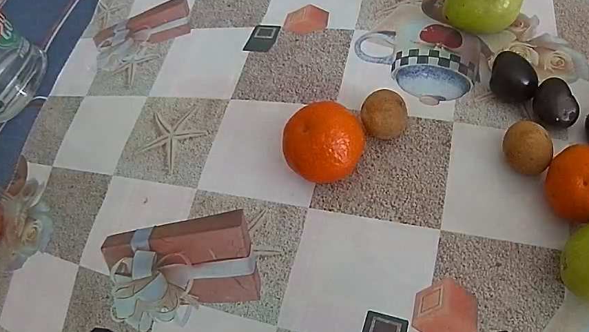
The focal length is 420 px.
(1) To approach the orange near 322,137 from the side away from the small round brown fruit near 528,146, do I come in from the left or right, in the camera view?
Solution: left
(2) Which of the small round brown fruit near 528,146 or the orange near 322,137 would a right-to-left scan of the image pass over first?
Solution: the small round brown fruit
